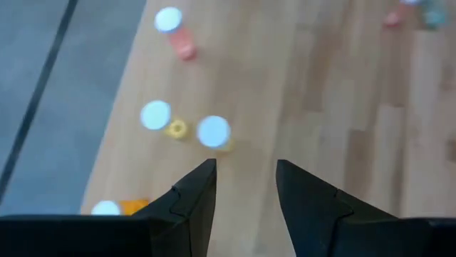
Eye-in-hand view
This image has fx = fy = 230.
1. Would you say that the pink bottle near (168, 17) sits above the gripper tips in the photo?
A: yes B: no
A
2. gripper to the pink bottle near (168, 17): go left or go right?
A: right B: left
B
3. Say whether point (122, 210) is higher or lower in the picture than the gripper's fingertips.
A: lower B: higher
A
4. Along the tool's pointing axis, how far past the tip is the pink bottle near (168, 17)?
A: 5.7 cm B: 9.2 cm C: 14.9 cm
C
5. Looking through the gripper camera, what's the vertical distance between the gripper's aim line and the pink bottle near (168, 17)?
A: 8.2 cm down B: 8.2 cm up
B
